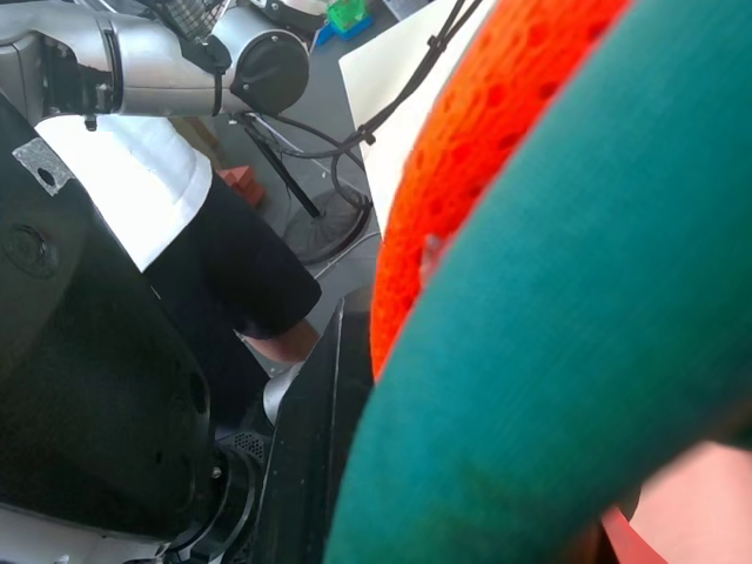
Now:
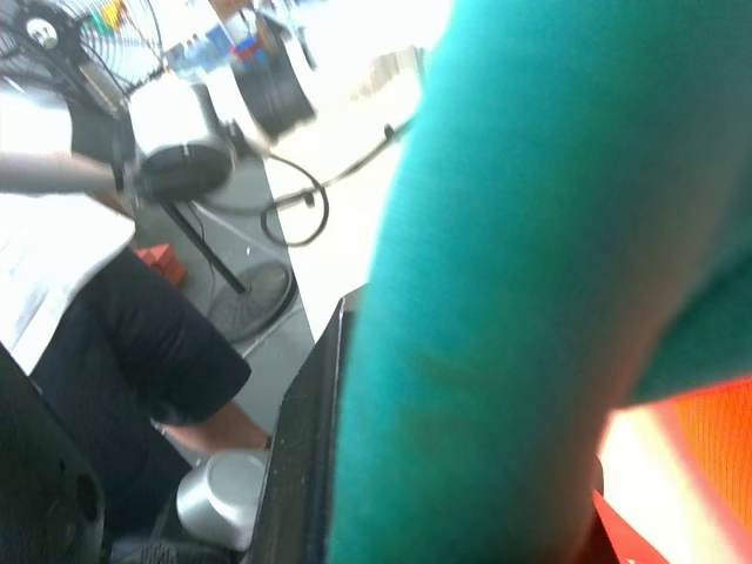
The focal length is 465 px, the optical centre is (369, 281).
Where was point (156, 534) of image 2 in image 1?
[246, 424]
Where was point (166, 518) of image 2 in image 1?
[255, 412]
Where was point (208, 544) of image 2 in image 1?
hidden
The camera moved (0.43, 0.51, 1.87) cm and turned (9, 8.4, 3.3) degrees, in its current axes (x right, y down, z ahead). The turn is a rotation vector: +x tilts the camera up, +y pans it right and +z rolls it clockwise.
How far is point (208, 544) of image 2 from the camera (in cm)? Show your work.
Match in image 1: hidden, so can't triangulate
Estimated depth ≈ 37.8 cm
